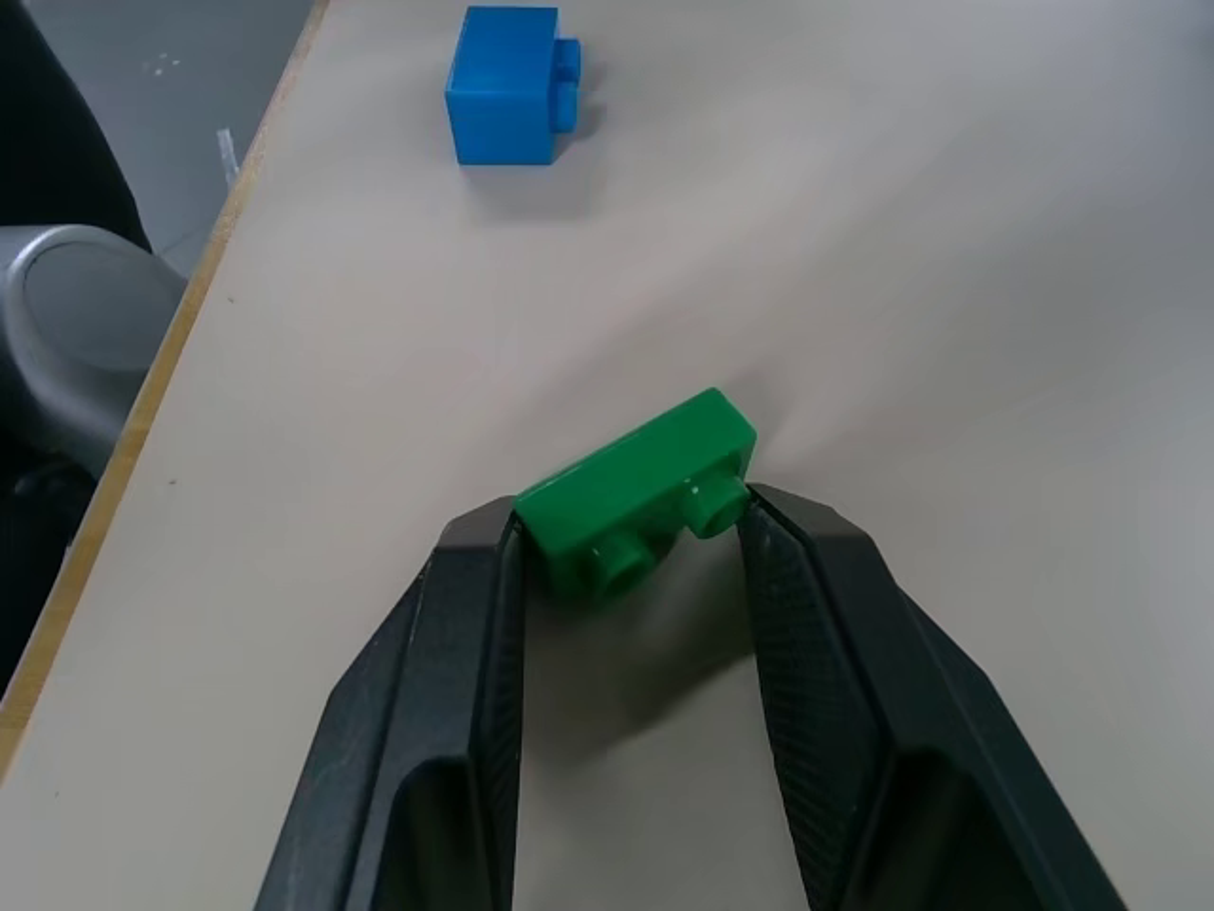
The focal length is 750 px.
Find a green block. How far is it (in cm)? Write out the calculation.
Position in the image: (636, 500)
Edges: (535, 563), (755, 440)
Apparent span = sqrt((755 - 535)^2 + (563 - 440)^2) = 252 px
True span ≈ 3.1 cm
Distance from the camera = focal length * true span / apparent span = 750 * 3.1 / 252 = 9.2 cm
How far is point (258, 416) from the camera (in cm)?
11.6
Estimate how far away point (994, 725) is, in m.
0.06
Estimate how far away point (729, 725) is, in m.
0.09
